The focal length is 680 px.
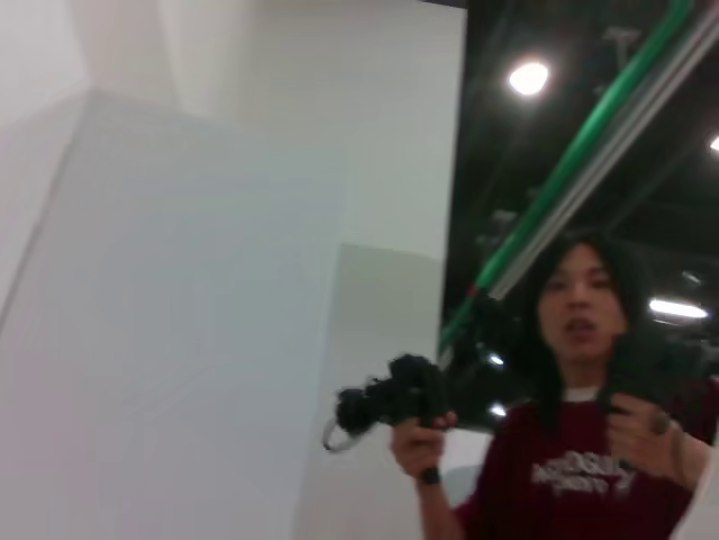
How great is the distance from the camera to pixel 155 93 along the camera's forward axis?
4.833 feet

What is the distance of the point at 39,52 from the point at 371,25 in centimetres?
201.2

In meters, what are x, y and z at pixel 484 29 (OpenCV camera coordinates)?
(0.760, -1.393, 3.953)

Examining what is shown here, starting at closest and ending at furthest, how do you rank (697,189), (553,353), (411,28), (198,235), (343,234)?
(198,235), (553,353), (343,234), (411,28), (697,189)

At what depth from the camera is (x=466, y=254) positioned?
5.996 metres

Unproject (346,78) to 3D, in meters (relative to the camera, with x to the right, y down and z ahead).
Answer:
(-0.021, -0.716, 2.527)

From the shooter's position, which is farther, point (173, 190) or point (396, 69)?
point (396, 69)

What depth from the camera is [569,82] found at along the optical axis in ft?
13.555

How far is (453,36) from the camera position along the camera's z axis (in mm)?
2740

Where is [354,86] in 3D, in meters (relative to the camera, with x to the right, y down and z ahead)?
(0.008, -0.685, 2.519)

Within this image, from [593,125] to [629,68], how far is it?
0.389m

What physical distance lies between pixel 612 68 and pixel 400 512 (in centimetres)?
307.8

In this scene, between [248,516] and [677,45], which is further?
[677,45]

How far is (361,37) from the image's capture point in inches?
103.45

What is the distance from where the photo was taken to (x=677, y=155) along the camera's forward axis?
4.205m

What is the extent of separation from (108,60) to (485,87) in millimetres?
3537

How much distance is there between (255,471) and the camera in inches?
32.81

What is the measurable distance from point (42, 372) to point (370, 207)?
62.55 inches

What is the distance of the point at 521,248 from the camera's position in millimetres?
4623

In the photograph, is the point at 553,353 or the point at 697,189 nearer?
the point at 553,353

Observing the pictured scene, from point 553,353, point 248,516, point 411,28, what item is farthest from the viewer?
point 411,28

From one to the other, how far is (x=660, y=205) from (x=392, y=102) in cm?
296.4

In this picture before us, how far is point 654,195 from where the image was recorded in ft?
15.277
